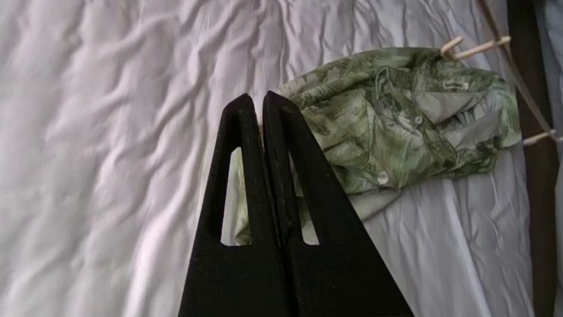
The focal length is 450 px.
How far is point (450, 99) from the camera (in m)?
0.775
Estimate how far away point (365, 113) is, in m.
0.662
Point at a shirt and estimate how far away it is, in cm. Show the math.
Position in the image: (400, 116)
Edges: (380, 49), (428, 178)
Apparent span = sqrt((428 - 380)^2 + (178 - 49)^2) = 138 px
Actual span: about 22.4 cm
Depth = focal length * actual span / apparent span = 450 * 22.4 / 138 = 73.0 cm
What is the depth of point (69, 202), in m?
0.498
